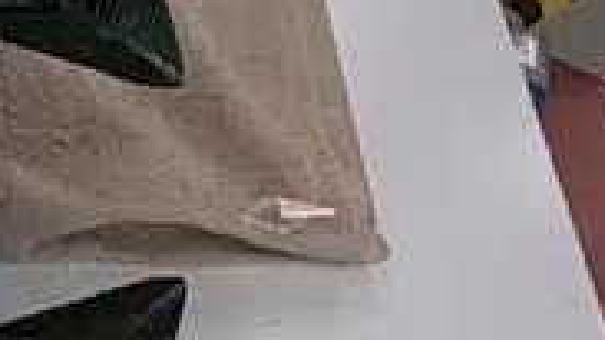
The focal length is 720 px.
Query: What distance is pixel column 543, row 80 from the camera at (centimeters)?
Result: 219.6
Query: How distant is pixel column 580, row 41 from pixel column 471, row 61 (centimeters)?
Result: 232.2
Query: How far does pixel column 441, row 186 sit from pixel column 414, row 84 (centimeters)?
Result: 6.7
Query: Let me know the depth of pixel column 444, row 77. Give it in centimeters.
Result: 44.9
Query: Give me the range from the camera to pixel column 580, row 41. Give it in centimeters.
Result: 257.0
Query: Is pixel column 596, row 229 nearer the camera than pixel column 414, row 84, or is it the reverse?
Result: pixel column 414, row 84
